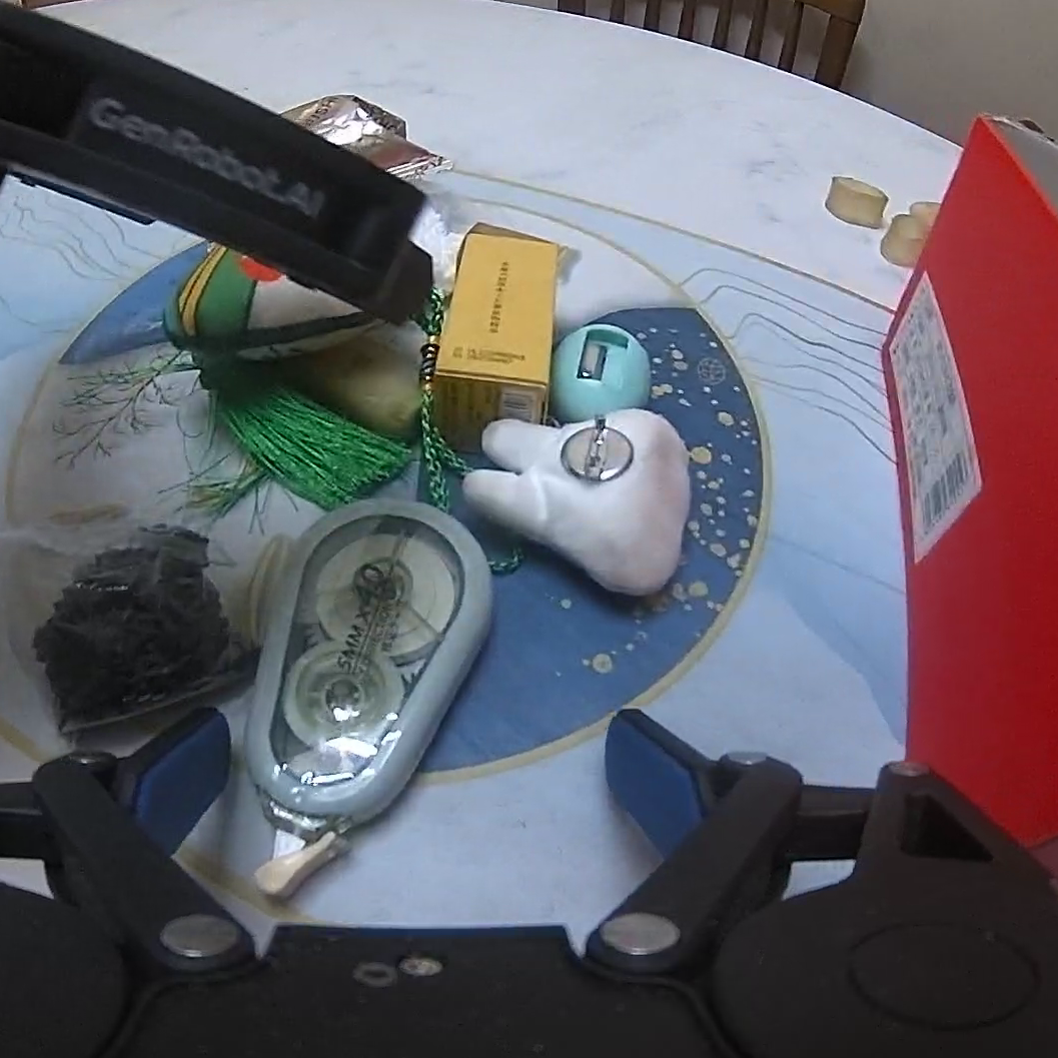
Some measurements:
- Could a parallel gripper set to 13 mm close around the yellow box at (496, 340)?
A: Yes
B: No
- B: No
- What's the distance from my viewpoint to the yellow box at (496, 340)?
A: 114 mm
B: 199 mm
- B: 199 mm
